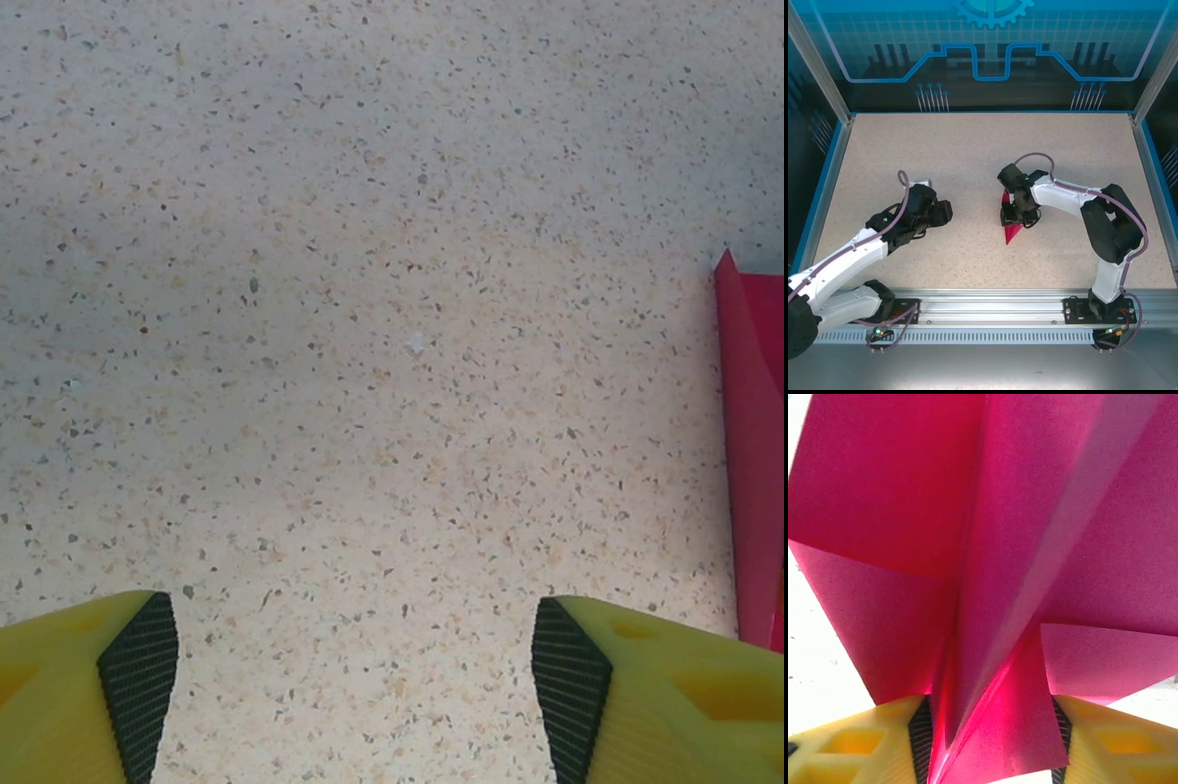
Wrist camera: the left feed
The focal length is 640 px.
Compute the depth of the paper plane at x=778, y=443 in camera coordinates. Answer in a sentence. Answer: It's roughly 241 mm from the lens.
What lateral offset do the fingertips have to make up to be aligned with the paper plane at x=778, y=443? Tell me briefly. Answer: Close to 161 mm right.
